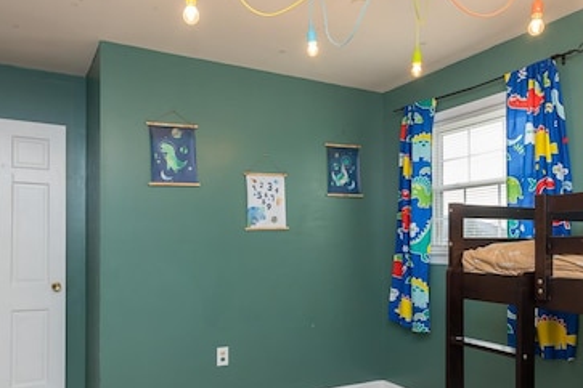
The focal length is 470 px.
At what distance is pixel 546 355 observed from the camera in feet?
8.45

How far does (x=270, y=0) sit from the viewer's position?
103 inches

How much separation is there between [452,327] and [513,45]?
1961mm

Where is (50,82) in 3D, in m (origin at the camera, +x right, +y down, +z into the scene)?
(-1.80, -0.82, 3.58)

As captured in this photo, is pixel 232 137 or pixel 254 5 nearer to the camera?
pixel 254 5

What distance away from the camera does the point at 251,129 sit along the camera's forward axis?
139 inches

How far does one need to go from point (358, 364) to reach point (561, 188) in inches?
79.9

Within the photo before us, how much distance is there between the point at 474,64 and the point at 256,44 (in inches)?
57.7

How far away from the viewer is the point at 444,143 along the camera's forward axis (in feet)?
11.7

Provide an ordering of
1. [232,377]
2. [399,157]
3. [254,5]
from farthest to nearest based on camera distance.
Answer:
[399,157] > [232,377] > [254,5]

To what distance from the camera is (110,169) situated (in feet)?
9.91

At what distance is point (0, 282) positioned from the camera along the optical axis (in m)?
3.19

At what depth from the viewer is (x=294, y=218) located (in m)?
3.65

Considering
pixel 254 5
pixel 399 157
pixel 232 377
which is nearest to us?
pixel 254 5

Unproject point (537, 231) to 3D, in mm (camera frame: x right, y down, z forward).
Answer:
(894, 145, 1756)

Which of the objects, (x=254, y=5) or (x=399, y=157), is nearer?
(x=254, y=5)

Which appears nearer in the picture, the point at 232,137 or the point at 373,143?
the point at 232,137

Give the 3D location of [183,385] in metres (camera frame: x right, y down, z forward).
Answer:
(-0.74, 1.31, 3.09)

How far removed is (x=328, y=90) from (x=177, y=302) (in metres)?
2.03

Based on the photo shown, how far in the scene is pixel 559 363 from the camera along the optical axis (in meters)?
2.65

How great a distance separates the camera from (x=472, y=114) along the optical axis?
131 inches

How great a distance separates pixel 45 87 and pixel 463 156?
3.08 m

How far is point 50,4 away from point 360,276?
281 centimetres
